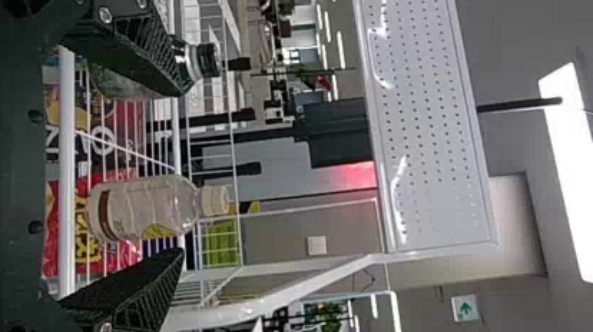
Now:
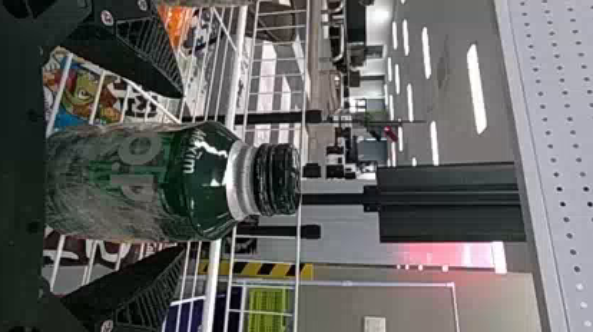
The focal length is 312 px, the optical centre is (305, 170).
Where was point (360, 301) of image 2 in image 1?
[303, 224]
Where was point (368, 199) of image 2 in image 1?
[297, 131]
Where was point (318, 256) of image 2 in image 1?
[262, 193]
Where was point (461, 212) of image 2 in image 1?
hidden
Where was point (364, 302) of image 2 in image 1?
[306, 225]
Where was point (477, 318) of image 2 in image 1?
hidden
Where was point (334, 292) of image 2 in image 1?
[280, 221]
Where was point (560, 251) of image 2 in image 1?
[381, 112]
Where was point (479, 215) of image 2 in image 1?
hidden
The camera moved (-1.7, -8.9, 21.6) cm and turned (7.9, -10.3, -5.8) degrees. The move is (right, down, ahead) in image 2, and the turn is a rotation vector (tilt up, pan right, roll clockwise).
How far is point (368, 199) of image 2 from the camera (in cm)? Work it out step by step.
Same point in image 1: (297, 131)
Lens distortion: small
Corrected for the turn = (297, 131) rotated by (-7.9, 10.3, 5.8) degrees = (355, 176)
Disparity in y = 176 - 199 = -23 px
Pixels from centre = 176 - 170 = 6 px
Depth = (focal length * move down - pixels from centre * move ahead) / disparity = (312 * (-8.9) - 6 * 21.6) / (-23) = (-2776.8 - 129.6) / (-23) = -2906.4 / (-23) = 126.4 cm
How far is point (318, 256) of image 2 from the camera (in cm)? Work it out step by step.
Same point in image 1: (262, 193)
Lens distortion: small
Corrected for the turn = (262, 193) rotated by (-7.9, 10.3, 5.8) degrees = (314, 235)
Disparity in y = 235 - 256 = -21 px
Pixels from centre = 235 - 170 = 65 px
Depth = (focal length * move down - pixels from centre * move ahead) / disparity = (312 * (-8.9) - 65 * 21.6) / (-21) = (-2776.8 - 1404) / (-21) = -4180.8 / (-21) = 199.1 cm
